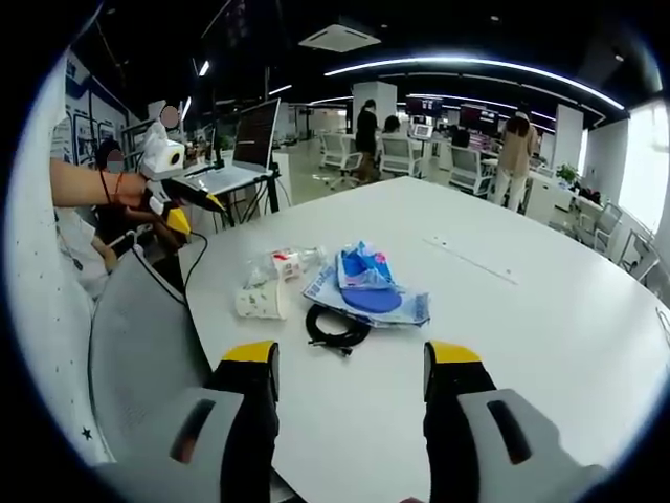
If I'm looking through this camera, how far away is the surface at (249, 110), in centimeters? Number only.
68.8
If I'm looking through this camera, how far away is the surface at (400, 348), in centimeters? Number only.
30.5
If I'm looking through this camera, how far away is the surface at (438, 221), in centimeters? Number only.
70.1
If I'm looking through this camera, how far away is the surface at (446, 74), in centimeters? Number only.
381.1
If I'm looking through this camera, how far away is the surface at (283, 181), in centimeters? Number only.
212.8
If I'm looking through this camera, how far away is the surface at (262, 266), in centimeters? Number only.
42.9
